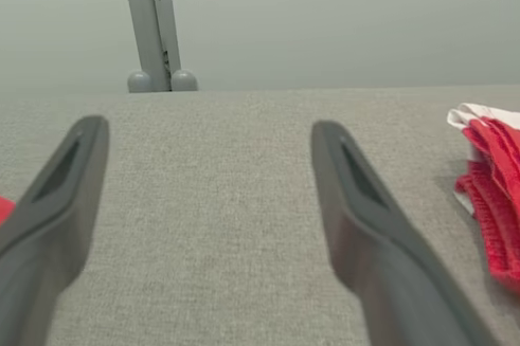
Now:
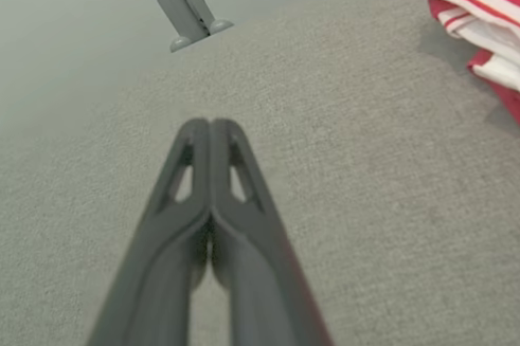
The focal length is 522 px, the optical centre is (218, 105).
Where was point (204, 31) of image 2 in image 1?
[167, 75]
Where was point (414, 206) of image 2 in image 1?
out of view
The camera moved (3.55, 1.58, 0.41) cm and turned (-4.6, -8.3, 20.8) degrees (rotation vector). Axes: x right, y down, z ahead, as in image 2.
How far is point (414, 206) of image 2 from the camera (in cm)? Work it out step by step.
Same point in image 1: out of view, so can't triangulate
Depth ≈ 23.0 cm
